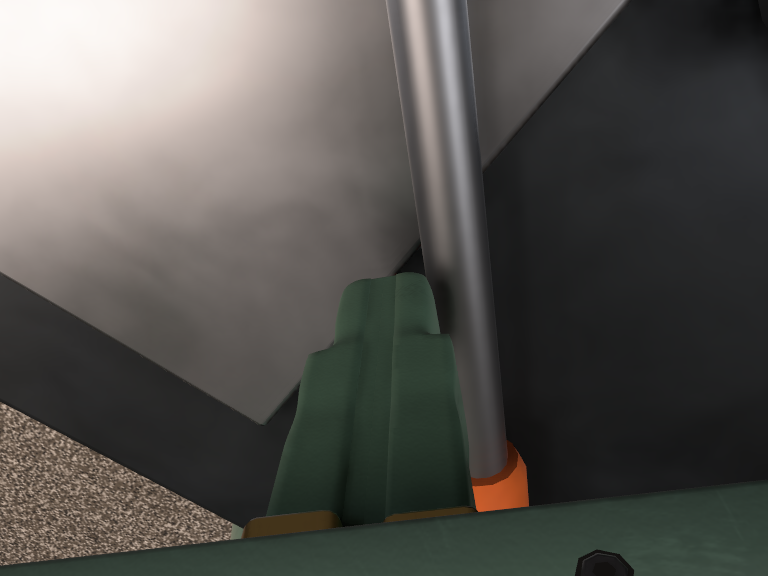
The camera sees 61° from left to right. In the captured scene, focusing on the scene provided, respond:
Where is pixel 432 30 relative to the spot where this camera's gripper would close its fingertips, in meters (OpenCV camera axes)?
(0.007, -0.056, -0.028)

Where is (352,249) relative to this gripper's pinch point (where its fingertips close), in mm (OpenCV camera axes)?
(-10, -16, 16)

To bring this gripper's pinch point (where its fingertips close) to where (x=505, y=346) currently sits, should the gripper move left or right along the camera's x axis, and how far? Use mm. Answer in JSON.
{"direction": "right", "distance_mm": 34}

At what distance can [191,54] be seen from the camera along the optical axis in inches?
5.82

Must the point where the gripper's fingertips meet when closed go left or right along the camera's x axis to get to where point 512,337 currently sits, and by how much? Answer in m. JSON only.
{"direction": "right", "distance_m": 0.036}

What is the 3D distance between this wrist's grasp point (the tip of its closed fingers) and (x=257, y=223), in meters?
0.044

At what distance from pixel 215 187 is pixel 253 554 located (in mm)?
115

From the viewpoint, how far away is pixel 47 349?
0.663ft

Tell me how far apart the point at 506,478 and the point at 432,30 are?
0.391 ft

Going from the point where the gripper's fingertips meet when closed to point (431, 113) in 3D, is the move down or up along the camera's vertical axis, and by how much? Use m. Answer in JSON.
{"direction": "up", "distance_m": 0.042}

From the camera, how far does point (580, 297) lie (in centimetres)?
18.1

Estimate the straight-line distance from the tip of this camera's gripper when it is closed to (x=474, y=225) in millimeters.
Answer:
28

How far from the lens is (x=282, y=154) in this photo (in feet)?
0.518

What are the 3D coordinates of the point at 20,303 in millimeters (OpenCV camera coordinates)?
(-109, 5, 194)

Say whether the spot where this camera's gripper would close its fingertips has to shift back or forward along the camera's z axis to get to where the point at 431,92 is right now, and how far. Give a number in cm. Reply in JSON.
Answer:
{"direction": "back", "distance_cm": 2.2}

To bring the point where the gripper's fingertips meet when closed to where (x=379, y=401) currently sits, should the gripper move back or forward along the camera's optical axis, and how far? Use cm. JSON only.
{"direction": "back", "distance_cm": 4.7}

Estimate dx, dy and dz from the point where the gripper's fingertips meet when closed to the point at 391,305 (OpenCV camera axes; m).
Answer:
(0.000, -0.002, -0.018)

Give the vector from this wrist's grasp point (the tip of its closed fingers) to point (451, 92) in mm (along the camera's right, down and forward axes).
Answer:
(12, -45, -22)

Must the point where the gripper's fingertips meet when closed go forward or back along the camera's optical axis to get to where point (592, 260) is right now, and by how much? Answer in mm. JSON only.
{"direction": "forward", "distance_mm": 23}
